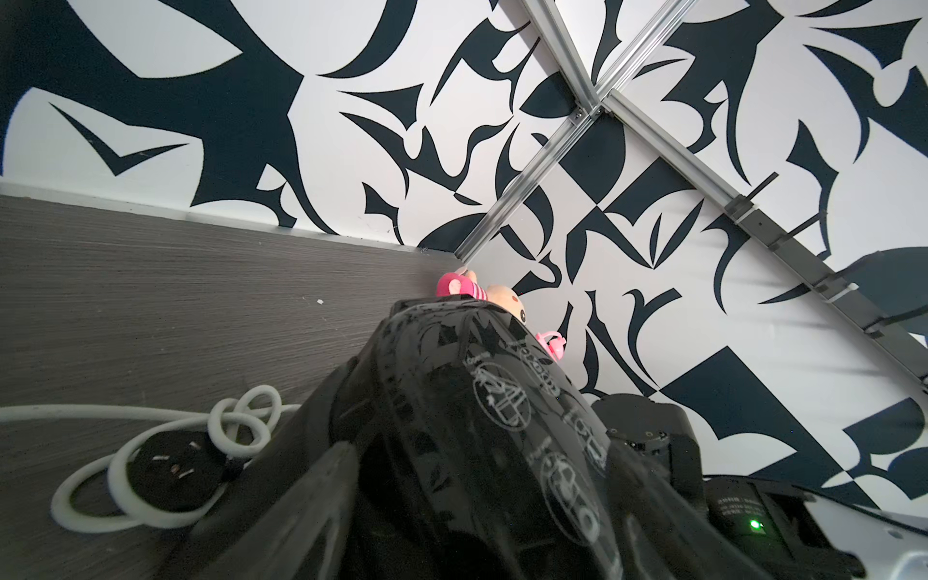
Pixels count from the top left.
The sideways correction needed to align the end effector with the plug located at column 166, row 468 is 0.191 m left.
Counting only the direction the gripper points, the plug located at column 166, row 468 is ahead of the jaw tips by 0.068 m.
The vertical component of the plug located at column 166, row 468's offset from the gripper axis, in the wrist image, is 0.101 m down.
